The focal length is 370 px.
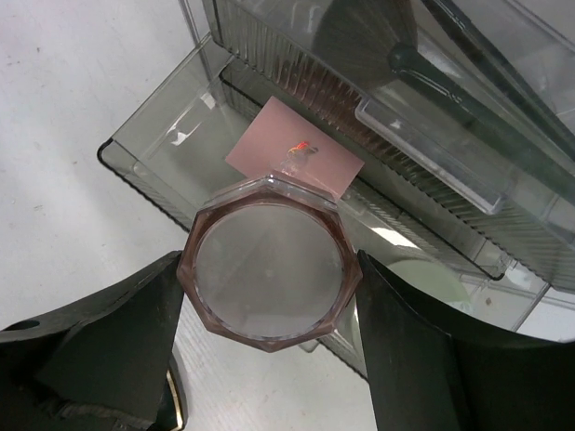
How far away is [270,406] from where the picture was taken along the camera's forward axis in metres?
0.29

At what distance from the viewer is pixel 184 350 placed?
0.939 feet

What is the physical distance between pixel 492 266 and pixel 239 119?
0.743ft

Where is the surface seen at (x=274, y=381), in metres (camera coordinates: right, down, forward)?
(-0.011, 0.134, 0.290)

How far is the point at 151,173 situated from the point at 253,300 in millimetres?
201

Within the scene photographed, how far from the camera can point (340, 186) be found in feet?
0.76

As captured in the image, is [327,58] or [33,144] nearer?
[327,58]

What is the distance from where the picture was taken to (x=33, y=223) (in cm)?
28.2

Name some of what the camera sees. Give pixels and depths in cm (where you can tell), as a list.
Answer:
- round pale tin (434, 281): 21.7 cm
- small clear-pink octagonal jar (268, 257)
- pink square palette (290, 132): 23.0 cm

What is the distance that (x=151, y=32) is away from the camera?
29.7 cm

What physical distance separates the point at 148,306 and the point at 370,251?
0.22m

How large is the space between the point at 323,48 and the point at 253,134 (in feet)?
0.26

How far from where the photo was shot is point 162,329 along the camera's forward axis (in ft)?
0.39

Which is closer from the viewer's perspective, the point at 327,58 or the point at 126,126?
the point at 327,58

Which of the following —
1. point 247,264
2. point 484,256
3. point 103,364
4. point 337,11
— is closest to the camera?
point 103,364

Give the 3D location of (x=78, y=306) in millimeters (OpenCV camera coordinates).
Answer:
(-52, 23, 89)

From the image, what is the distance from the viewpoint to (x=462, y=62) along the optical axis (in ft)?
0.57

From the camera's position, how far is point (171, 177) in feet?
0.96
